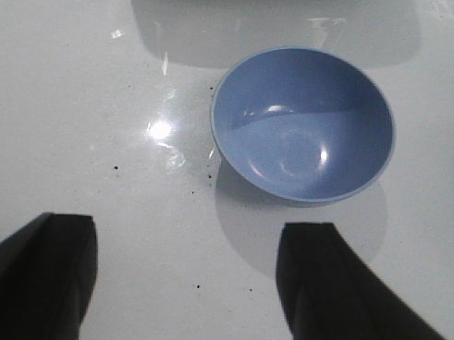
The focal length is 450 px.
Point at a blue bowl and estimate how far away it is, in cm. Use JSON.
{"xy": [303, 123], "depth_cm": 39.5}
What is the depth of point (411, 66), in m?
0.43
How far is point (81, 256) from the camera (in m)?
0.10
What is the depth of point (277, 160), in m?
0.38
